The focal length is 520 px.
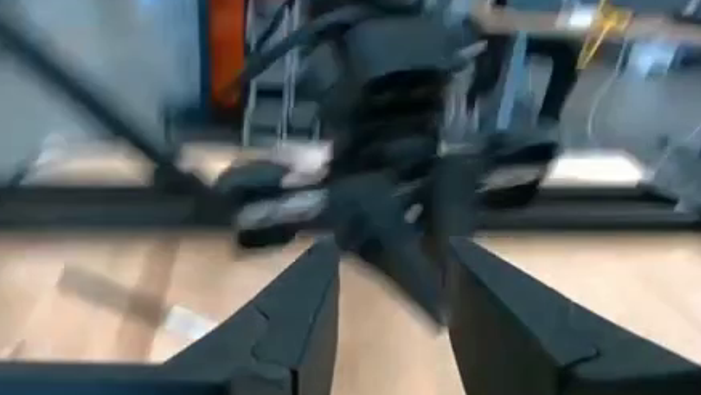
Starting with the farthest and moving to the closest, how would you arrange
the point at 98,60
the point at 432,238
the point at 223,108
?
the point at 98,60 > the point at 223,108 > the point at 432,238

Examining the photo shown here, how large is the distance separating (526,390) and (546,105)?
9.150 feet

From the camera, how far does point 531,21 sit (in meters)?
2.06

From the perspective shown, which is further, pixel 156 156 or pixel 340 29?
pixel 156 156

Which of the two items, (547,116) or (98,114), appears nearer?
(98,114)

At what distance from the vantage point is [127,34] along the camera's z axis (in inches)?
142.64

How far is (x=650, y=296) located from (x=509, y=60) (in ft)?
6.71

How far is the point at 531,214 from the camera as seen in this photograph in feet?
1.75

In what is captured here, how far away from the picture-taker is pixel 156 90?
9.246 ft

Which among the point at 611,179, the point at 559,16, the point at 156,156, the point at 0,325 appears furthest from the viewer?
the point at 559,16

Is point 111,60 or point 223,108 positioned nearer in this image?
point 223,108

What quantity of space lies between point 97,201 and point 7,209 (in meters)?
0.08

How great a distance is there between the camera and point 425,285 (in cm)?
23.4

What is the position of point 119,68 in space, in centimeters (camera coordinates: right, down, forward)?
(-141.9, -79.2, 307.7)

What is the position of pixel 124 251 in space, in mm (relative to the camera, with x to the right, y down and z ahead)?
(-197, 46, 445)

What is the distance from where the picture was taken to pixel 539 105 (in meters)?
2.70

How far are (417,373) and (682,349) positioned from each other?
0.688 feet

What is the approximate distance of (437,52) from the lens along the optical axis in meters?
0.25

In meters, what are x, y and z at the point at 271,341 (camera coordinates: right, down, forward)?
(-0.010, 0.017, 0.063)

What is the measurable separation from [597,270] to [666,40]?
2102mm

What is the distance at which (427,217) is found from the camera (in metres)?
0.27

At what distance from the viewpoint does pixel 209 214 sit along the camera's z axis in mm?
477

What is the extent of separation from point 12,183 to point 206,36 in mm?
2030
